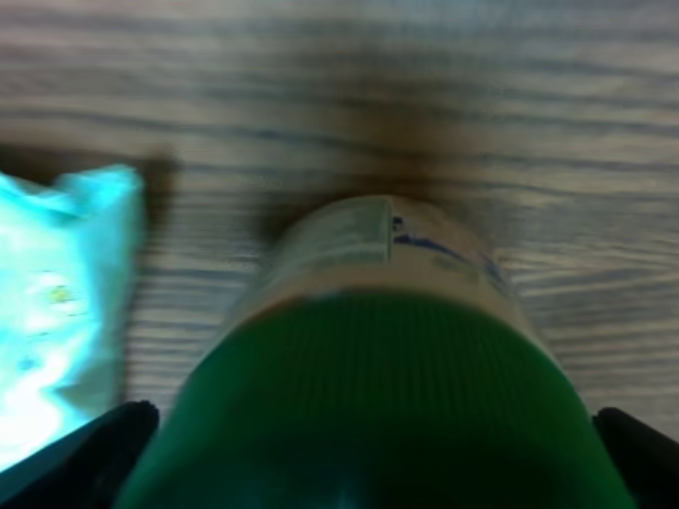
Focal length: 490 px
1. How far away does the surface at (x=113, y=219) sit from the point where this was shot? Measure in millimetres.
Approximately 107 millimetres.
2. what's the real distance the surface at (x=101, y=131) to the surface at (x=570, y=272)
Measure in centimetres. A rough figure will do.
Looks like 12 centimetres.
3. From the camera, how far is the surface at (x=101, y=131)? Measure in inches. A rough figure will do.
The surface at (x=101, y=131) sits about 5 inches away.
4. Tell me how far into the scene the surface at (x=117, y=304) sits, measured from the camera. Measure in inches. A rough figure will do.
It's 5 inches away.
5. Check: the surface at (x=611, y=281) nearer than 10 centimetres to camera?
no
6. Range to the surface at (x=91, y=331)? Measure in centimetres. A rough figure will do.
The surface at (x=91, y=331) sits about 12 centimetres away.
